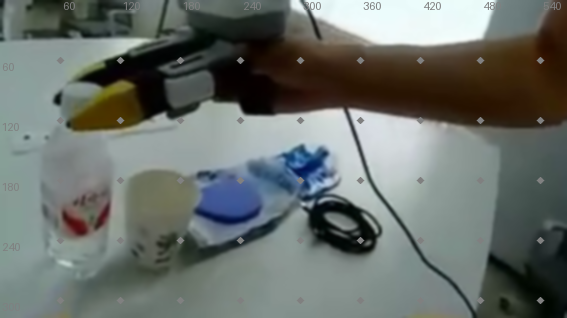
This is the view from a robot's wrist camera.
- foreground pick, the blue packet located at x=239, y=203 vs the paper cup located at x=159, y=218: the paper cup
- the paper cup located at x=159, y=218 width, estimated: 5.8 cm
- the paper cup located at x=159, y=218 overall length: 9.8 cm
